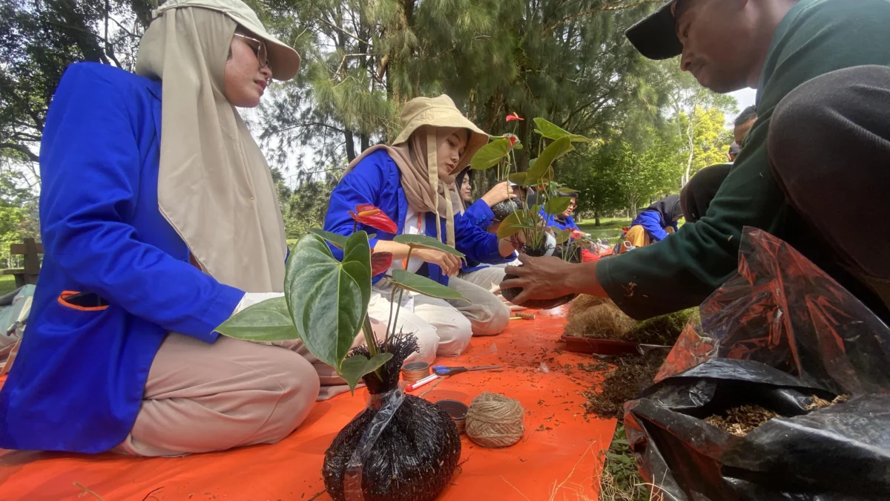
How far from the beige trousers at (444, 318) is the seated person in blue jacket at (426, 213)? I need it in cm. Reply in plain English.

Straight-line distance, the seated person in blue jacket at (426, 213) to the beige trousers at (444, 318): 37.8 cm.

For the log: distance between the surface at (71, 147) and the khaki sun hat at (440, 119)? I need it in cm. Reply in plain English.

The direct distance between the surface at (71, 147) and the khaki sun hat at (440, 119) works out to 98.5 cm.

What's the distance from my viewpoint to the seated person in blue jacket at (426, 213)? I need it in cm. Reply in plain English.

From the viewpoint of this photo, the seated person in blue jacket at (426, 213) is 177.2 cm away.

If I'm looking through this camera, how far away is the khaki sun hat at (440, 119)? I need it in cm. Reply in plain English.

The camera sees the khaki sun hat at (440, 119) at a depth of 165.1 cm.

Find the distance between the surface at (725, 410) and the black plastic pot at (534, 302). I need it in cm. Reply in plain English.

Between the surface at (725, 410) and the black plastic pot at (534, 302), the distance is 50.1 cm.

Which object has the greater depth, the beige trousers at (444, 318) or the black plastic pot at (534, 302)? Reply in plain English.

Ranking the beige trousers at (444, 318) and the black plastic pot at (534, 302) by depth, the farther comes out as the beige trousers.

